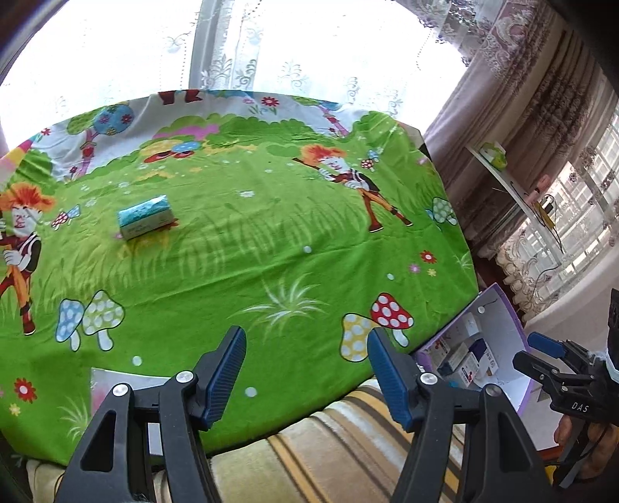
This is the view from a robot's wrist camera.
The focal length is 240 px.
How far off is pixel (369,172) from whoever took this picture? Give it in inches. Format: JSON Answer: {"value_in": 18.6}
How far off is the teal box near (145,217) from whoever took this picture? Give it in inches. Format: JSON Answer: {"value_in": 9.1}
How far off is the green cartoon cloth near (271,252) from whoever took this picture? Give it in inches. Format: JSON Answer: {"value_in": 11.1}
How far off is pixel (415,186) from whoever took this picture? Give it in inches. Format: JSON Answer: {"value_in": 17.2}
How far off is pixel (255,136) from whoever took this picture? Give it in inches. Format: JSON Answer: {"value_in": 17.4}
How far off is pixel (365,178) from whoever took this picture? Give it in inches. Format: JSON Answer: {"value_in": 17.8}
